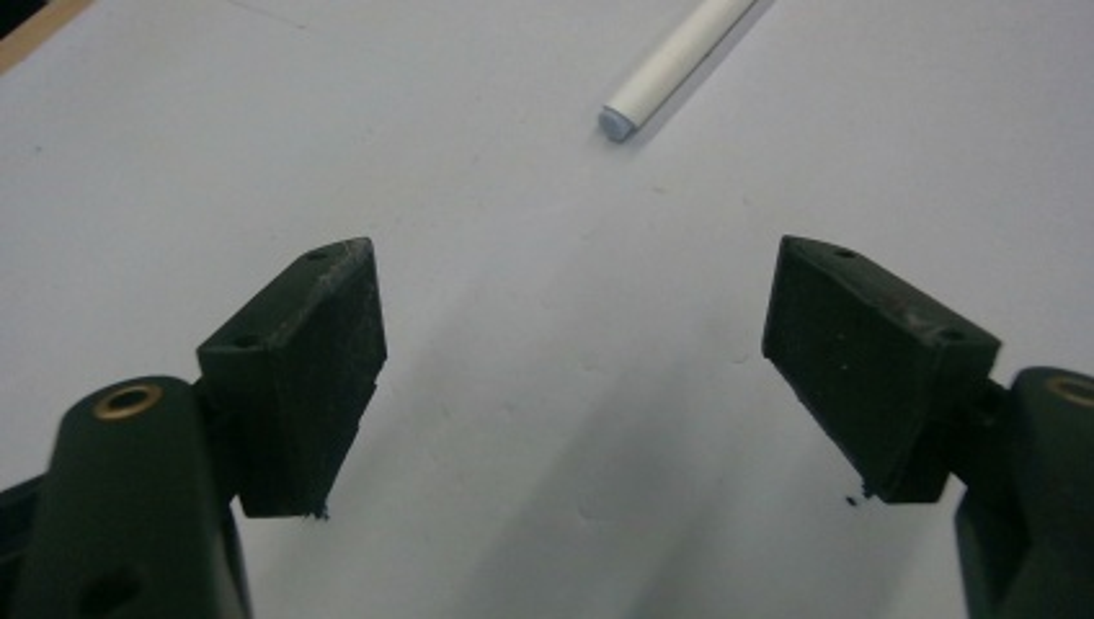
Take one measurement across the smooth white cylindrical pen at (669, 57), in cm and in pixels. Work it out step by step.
Actual size ≈ 1.3 cm
Edges: (658, 47), (688, 75)
Size in the image = sqrt((688 - 658)^2 + (75 - 47)^2) = 41 px
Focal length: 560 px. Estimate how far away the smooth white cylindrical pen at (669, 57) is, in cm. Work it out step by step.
Depth = focal length * actual size / size in the image = 560 * 1.3 / 41 = 17.8 cm
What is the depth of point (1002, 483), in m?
0.067
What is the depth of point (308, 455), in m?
0.079
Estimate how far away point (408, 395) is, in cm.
15.4
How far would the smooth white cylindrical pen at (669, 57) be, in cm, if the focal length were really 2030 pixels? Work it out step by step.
Depth = focal length * actual size / size in the image = 2030 * 1.3 / 41 = 64.4 cm
